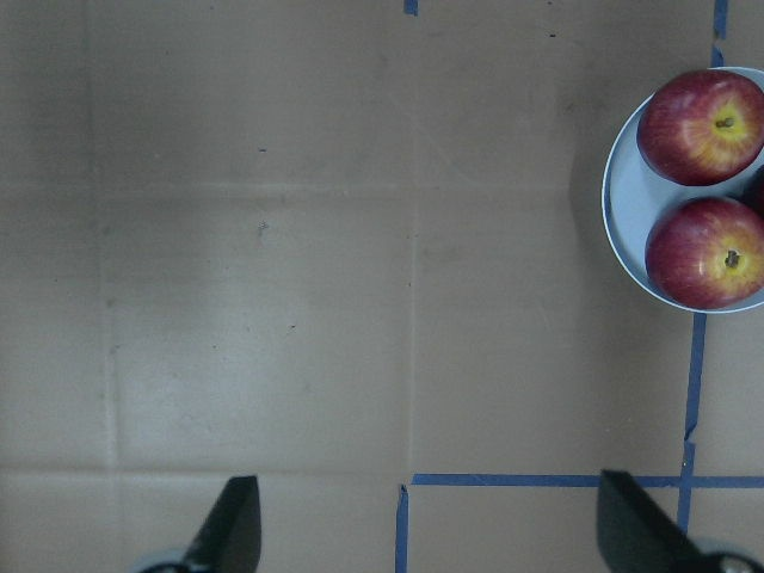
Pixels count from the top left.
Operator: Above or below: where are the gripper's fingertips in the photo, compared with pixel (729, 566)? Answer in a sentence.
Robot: The gripper's fingertips appear above pixel (729, 566) in the photo.
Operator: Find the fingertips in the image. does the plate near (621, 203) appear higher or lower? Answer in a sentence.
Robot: In the image, the plate near (621, 203) appears higher than the fingertips.
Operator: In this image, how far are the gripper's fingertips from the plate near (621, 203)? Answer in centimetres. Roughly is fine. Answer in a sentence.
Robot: Measured from the fingertips, the plate near (621, 203) is 34 centimetres away.
